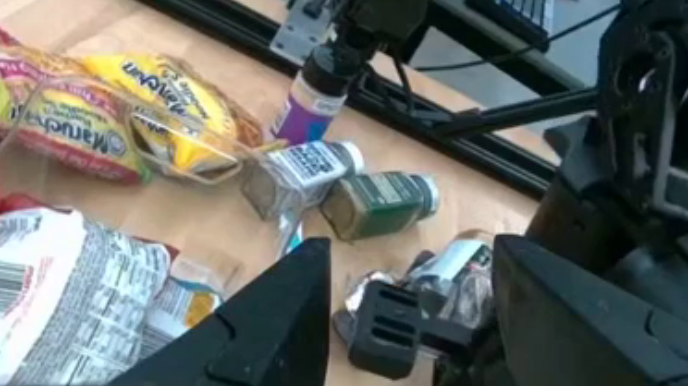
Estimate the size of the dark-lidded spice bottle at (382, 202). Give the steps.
Physical span ≈ 11.0 cm
Edges: (323, 212), (438, 194)
Apparent span = √((438 - 323)² + (212 - 194)²) = 116 px
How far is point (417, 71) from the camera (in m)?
0.830
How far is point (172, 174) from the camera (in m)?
0.453
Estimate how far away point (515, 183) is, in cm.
72.2
